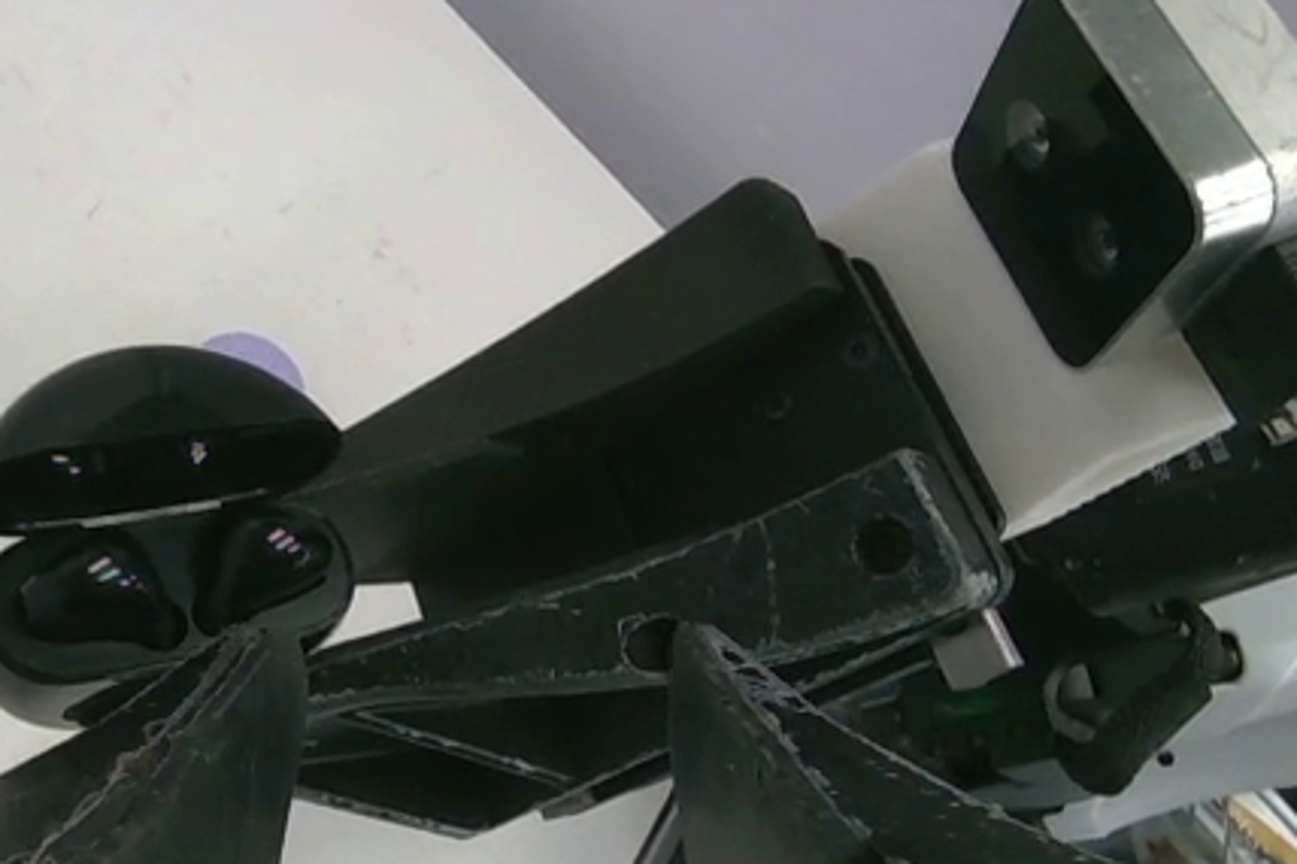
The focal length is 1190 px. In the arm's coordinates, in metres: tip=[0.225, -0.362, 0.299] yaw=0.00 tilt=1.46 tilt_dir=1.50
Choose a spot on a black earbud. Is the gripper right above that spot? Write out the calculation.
Black earbud: pixel (134, 474)
Where the gripper would land: (407, 696)
Gap right in the image ≈ -0.044 m
Gap up in the image ≈ 0.015 m
Image right, in the arm's axes = (cos(yaw), sin(yaw)) = (cos(0.00), sin(0.00)) = (1.000, 0.000)
Image up, in the arm's axes = (-sin(yaw), cos(yaw)) = (0.000, 1.000)
Move = gap right * image right + gap up * image up = -0.044 * (1.000, 0.000) + 0.015 * (0.000, 1.000) = (-0.044, 0.015) m
Target = tip + move = (0.225, -0.362) + (-0.044, 0.015) = (0.181, -0.347) m
Length of the move = sqrt((-0.044)^2 + 0.015^2) = 0.046 m
Lined up (within 0.02 m)? 0.046 >= 0.02, so no
